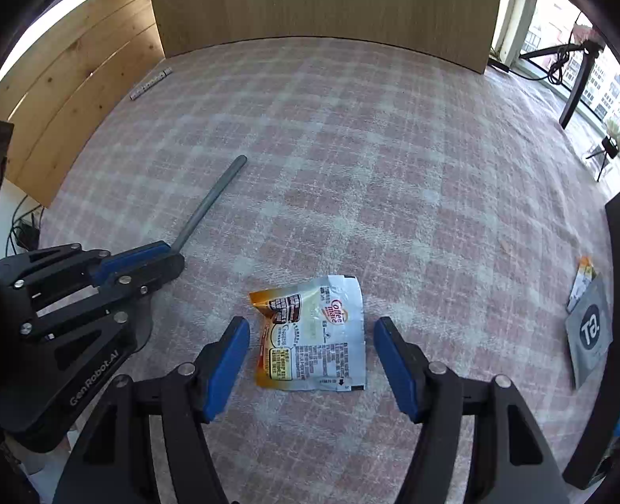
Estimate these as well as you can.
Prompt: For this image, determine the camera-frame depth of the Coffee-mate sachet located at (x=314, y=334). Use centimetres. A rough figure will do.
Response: 12 cm

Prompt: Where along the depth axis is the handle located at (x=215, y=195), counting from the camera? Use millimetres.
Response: 158 mm

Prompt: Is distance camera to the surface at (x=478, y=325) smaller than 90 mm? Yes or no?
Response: no

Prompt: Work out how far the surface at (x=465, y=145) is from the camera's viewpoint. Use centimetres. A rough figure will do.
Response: 15 cm

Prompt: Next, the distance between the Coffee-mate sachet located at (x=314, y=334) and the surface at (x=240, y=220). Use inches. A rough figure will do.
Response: 3 in

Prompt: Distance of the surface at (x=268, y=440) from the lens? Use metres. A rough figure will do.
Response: 0.11 m

